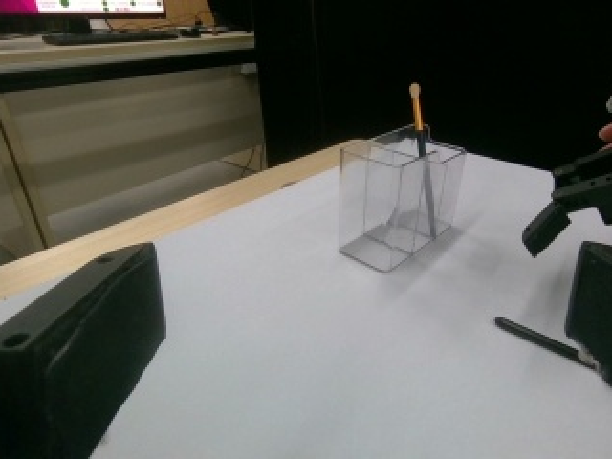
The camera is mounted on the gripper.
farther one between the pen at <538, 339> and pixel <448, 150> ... pixel <448, 150>
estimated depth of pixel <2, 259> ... 5ft
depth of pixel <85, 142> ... 5ft
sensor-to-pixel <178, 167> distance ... 6ft
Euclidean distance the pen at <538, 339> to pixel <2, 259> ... 5ft
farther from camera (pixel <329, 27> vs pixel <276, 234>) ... pixel <329, 27>
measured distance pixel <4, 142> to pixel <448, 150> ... 4ft
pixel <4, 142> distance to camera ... 4ft
